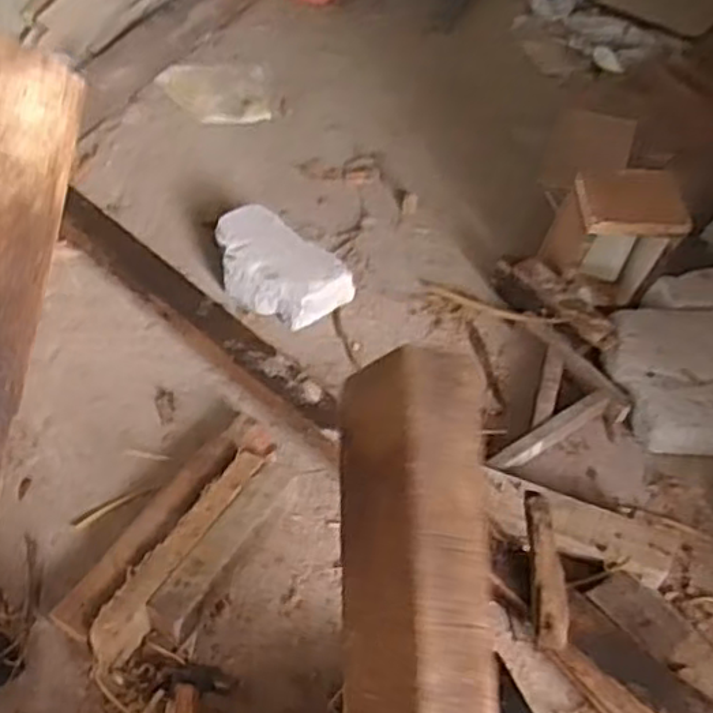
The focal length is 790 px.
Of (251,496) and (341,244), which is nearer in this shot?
(251,496)

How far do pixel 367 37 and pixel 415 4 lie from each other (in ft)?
0.46

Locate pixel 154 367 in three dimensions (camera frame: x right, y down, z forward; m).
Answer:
(-0.293, 0.017, 1.116)

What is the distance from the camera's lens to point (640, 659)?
878 millimetres

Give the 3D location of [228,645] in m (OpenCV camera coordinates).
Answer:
(-0.147, 0.335, 0.861)

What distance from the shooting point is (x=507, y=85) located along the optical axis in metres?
1.70

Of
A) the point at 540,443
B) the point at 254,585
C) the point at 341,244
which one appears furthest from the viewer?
the point at 341,244

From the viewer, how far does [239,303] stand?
3.965 feet

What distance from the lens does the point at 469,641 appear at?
381 millimetres

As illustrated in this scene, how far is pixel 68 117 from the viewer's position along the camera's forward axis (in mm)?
416

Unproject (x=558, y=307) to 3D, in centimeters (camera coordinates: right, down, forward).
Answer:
(25.3, -4.9, 119.4)

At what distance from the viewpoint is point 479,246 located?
1.34 metres

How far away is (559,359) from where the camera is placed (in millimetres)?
1191

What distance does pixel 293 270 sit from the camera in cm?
117.1

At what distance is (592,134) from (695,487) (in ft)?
2.35

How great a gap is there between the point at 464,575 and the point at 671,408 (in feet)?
2.63

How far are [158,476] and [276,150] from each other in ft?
2.27

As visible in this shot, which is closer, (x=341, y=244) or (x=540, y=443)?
(x=540, y=443)

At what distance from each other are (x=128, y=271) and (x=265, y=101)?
52.8cm

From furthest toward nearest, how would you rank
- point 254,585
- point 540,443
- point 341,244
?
point 341,244, point 540,443, point 254,585

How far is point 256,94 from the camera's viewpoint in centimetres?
155.2

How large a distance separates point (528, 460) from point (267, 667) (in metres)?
0.43

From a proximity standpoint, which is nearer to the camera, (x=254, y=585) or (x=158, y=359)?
(x=254, y=585)
